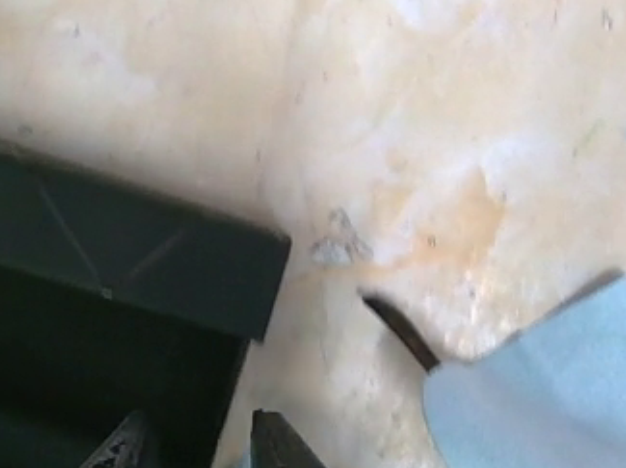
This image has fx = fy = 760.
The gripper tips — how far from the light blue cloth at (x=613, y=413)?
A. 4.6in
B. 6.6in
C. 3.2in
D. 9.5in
C. 3.2in
